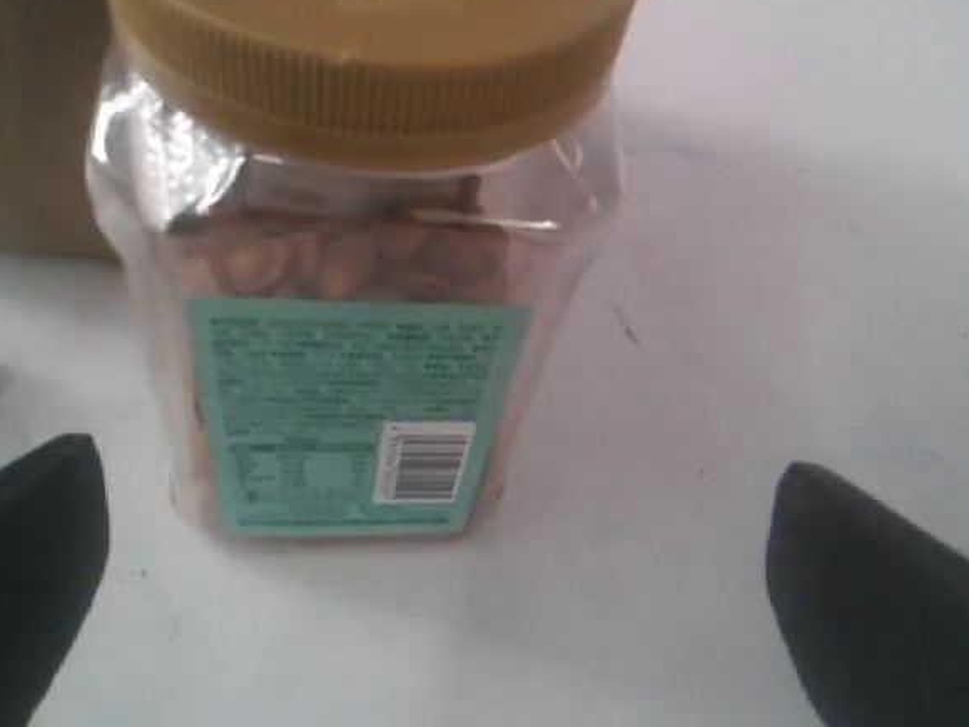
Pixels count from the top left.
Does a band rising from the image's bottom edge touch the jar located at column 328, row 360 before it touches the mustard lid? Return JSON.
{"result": "yes"}
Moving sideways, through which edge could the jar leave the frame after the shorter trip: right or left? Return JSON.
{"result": "left"}
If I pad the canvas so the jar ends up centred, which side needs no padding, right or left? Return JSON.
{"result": "right"}
